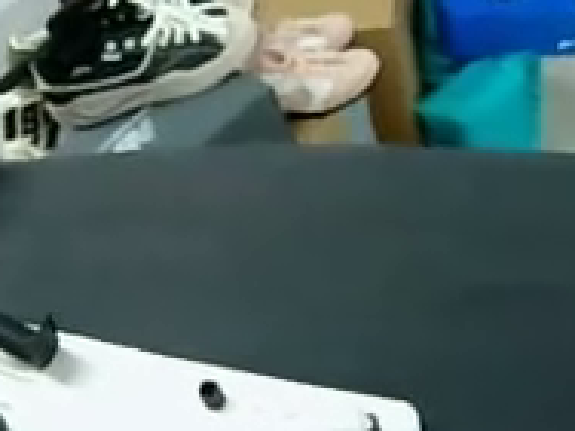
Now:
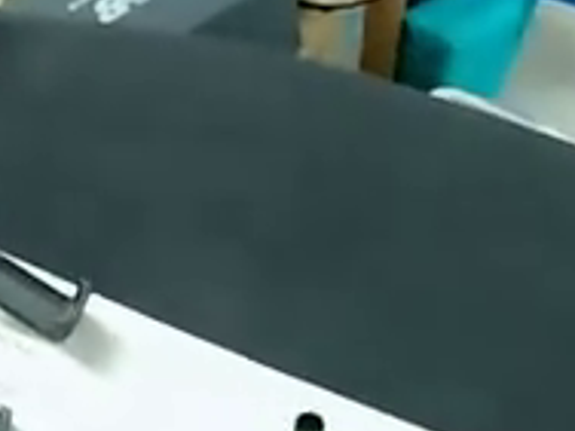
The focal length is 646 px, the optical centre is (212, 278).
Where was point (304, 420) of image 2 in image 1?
[205, 388]
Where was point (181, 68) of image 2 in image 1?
[144, 172]
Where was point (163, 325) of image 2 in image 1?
[120, 347]
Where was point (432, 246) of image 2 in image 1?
[327, 252]
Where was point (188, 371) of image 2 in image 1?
[130, 372]
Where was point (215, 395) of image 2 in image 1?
[149, 385]
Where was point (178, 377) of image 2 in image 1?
[124, 378]
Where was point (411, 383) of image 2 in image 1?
[304, 355]
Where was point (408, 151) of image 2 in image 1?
[311, 189]
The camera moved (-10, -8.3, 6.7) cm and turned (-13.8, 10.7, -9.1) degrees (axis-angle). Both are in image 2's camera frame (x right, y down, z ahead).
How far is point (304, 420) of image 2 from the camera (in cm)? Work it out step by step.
Same point in image 1: (205, 388)
Lens distortion: small
Without the rotation = (205, 388) rotated by (13.8, -10.7, 9.1) degrees = (78, 220)
Shift in x = 78 - 304 = -226 px
Pixels from centre = 78 - 212 = -134 px
Depth = (focal length * move right - pixels from centre * move ahead) / shift = (646 * (-10) - (-134) * 6.7) / (-226) = (-6460 - (-897.8)) / (-226) = -5562.2 / (-226) = 24.6 cm
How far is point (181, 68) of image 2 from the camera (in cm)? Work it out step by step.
Same point in image 1: (144, 172)
Lens distortion: too large to triangulate
Depth by eye ≈ 38.1 cm
